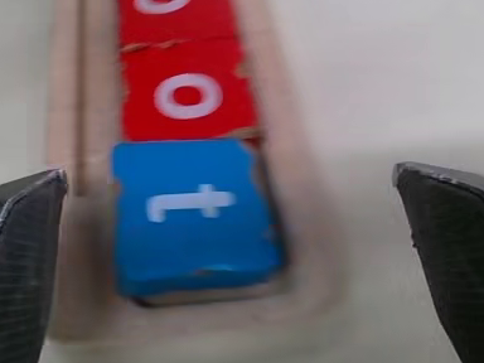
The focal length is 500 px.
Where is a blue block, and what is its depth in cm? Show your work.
Pixel: (194, 226)
Opposite edges: (116, 220), (269, 214)
Span in pixels = √((269 - 116)² + (220 - 214)²) = 153 px
Physical span ≈ 3.0 cm
Depth = focal length × physical span / span in pixels = 500 × 3.0 / 153 = 9.8 cm
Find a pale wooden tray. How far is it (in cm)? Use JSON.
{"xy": [91, 314], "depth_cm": 9.8}
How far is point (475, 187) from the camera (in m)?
0.075
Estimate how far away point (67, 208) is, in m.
0.111
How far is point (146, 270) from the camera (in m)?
0.093
